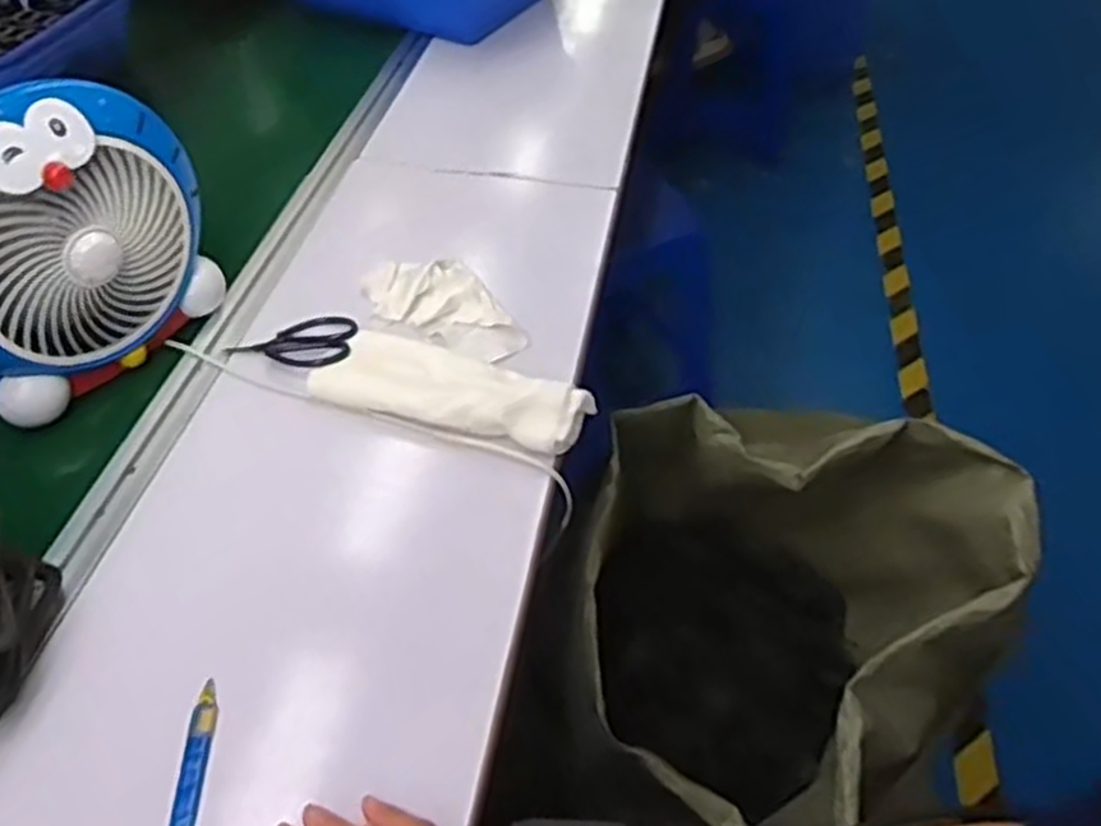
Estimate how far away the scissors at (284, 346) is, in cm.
79.5
